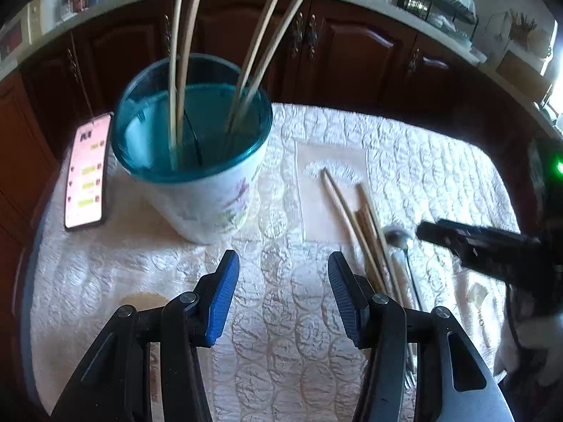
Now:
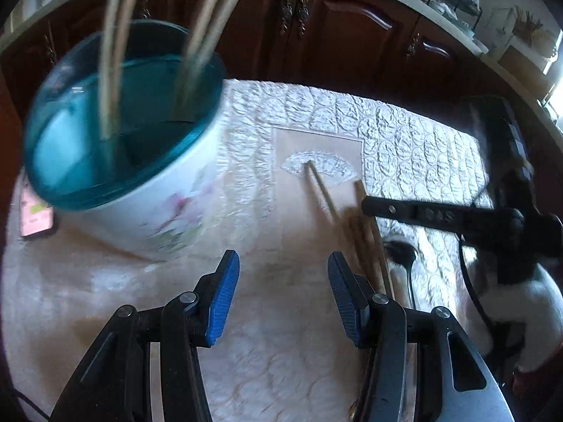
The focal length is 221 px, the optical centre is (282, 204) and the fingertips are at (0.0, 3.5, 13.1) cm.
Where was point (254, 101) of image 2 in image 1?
[280, 121]
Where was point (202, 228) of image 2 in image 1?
[244, 218]
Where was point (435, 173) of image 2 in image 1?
[431, 175]
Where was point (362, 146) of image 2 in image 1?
[366, 155]
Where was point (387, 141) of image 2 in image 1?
[387, 150]
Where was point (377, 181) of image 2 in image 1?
[379, 183]
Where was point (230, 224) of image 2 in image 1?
[265, 215]
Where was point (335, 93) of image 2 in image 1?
[344, 112]
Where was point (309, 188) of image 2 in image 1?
[325, 189]
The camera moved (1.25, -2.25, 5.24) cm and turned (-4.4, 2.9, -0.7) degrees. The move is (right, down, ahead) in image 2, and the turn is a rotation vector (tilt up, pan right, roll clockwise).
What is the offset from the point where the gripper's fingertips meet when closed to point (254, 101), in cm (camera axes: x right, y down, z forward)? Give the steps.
Same point in image 1: (280, 121)
Lens distortion: too large to triangulate
Depth by eye ~ 20.4 cm
Right of the camera ~ -2.8 cm
Down from the camera ~ -10.4 cm
From the fingertips = (right, down, depth) - fingertips = (-2.8, -10.4, 20.4) - (0.0, 3.5, 13.1) = (-2.8, -13.9, 7.3) cm
Between the fingers? no
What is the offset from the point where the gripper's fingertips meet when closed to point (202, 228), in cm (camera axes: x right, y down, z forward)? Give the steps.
Same point in image 1: (244, 218)
Lens distortion: too large to triangulate
Depth by eye ~ 16.4 cm
Right of the camera ~ -6.2 cm
Down from the camera ~ 1.9 cm
From the fingertips = (right, down, depth) - fingertips = (-6.2, 1.9, 16.4) - (0.0, 3.5, 13.1) = (-6.2, -1.6, 3.3) cm
Between the fingers? no
